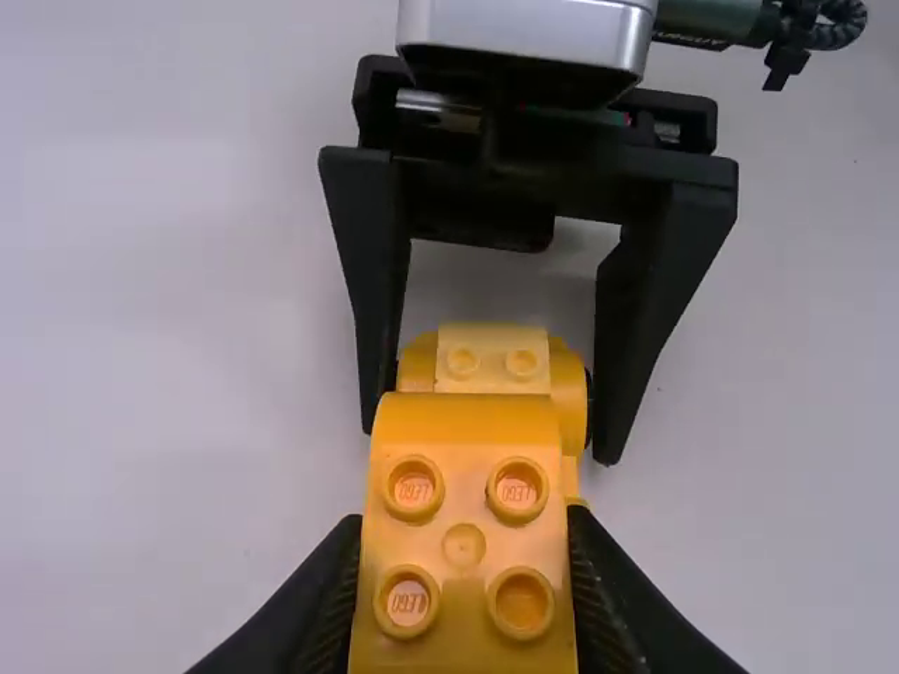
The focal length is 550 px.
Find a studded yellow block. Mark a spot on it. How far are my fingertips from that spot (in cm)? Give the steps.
Where the fingertips would meet: pixel (464, 541), depth ≈ 9.5 cm
Studded yellow block: pixel (464, 565), depth ≈ 8.4 cm
Forward = object depth − fingertip depth = 8.4 − 9.5 = -1.1 cm
Right of the fingertips ≈ 0.0 cm
Down from the fingertips ≈ 0.0 cm
Straight-line distance = √(forward² + right² + down²) = √((-1.1)² + 0.0² + 0.0²) = 1.1 cm
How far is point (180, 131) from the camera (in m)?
0.268
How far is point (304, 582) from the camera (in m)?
0.068
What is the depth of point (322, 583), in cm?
6.8
